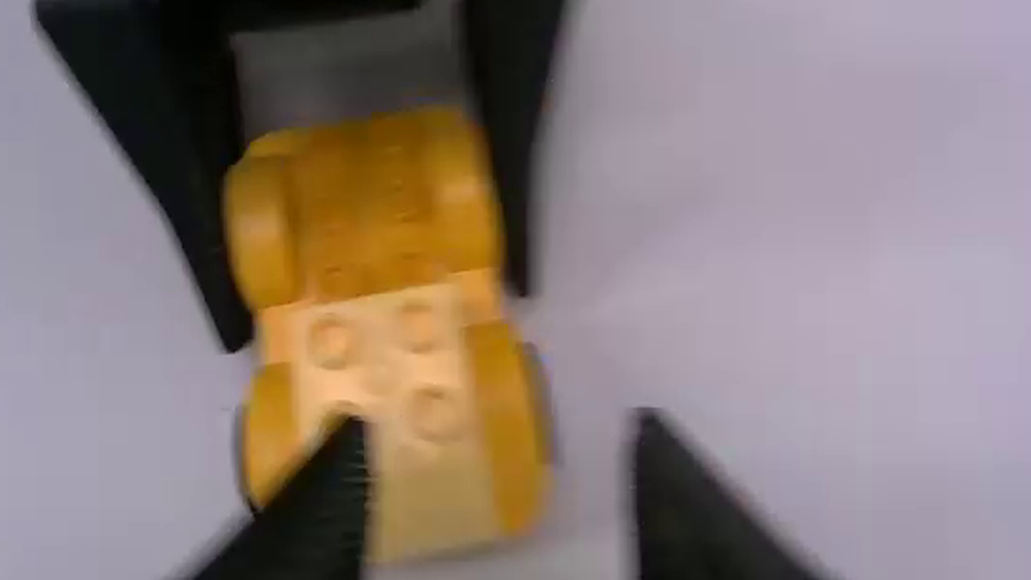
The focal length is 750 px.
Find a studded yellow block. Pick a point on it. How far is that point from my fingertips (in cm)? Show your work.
Where the fingertips would meet: at (500, 453), depth ≈ 9.5 cm
Studded yellow block: at (364, 237), depth ≈ 14.8 cm
Ahead = object depth - fingertip depth = 14.8 - 9.5 = 5.3 cm
Right of the fingertips ≈ -2.7 cm
Down from the fingertips ≈ -2.4 cm
Straight-line distance = √(ahead² + right² + down²) = √(5.3² + (-2.7)² + (-2.4)²) = 6.4 cm
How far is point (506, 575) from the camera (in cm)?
15.2
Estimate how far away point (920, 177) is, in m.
0.184
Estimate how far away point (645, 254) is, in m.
0.177
